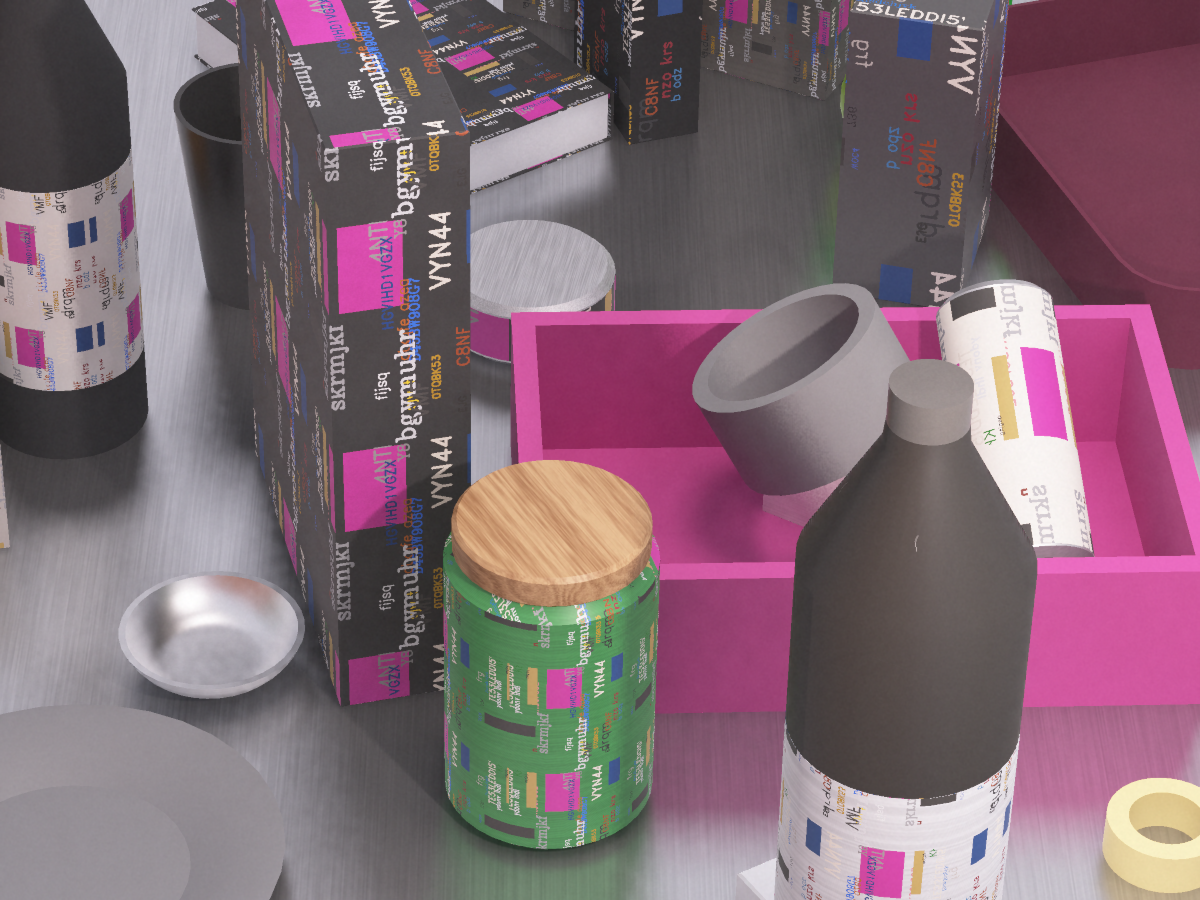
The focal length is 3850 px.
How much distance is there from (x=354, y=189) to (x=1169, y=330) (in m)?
0.52

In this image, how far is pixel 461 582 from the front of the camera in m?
1.55

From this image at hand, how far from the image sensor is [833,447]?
5.557ft

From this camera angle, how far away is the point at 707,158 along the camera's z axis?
204.3 cm

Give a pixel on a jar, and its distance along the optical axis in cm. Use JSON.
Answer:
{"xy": [550, 654], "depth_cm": 154.1}

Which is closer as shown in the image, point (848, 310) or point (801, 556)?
point (801, 556)

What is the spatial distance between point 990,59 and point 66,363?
0.47 meters

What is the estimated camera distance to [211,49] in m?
2.10

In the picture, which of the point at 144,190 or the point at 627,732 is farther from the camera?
the point at 144,190

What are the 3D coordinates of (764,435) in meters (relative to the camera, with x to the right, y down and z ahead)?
(0.072, -0.006, 1.695)

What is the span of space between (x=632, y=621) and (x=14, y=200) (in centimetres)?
38.0

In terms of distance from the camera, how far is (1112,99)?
2092 mm

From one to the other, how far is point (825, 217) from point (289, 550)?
0.39 metres

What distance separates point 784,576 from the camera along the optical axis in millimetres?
1641

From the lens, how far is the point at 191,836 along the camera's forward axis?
5.273 ft

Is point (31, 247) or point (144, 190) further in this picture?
point (144, 190)

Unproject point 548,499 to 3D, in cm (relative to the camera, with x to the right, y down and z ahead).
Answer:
(-2.1, 2.0, 156.5)

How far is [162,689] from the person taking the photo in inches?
66.53

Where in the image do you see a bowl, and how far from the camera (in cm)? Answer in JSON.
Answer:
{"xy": [211, 633], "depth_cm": 171.5}
